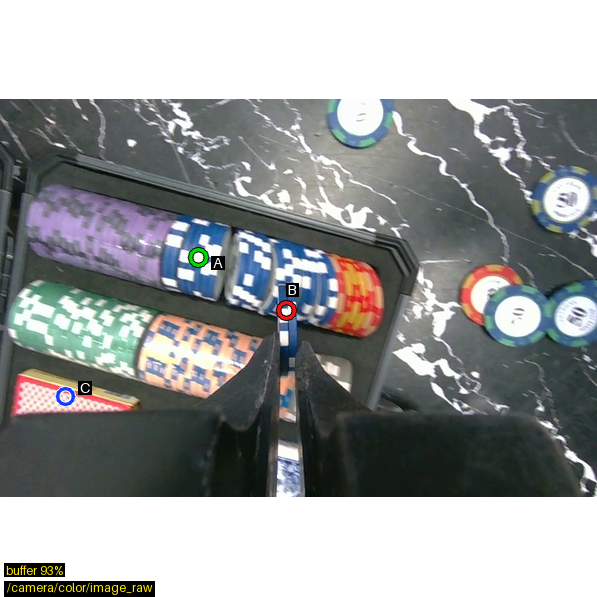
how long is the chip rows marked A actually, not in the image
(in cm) 17cm
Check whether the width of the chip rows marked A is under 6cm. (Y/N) Y
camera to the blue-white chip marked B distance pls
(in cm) 14cm
